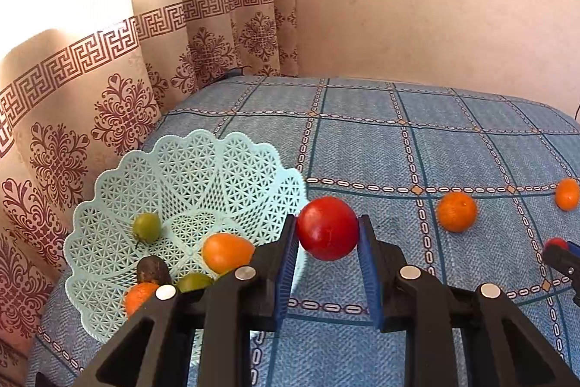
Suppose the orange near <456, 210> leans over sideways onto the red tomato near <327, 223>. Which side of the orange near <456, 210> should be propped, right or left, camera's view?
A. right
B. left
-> B
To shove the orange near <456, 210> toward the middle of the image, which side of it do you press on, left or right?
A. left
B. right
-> B
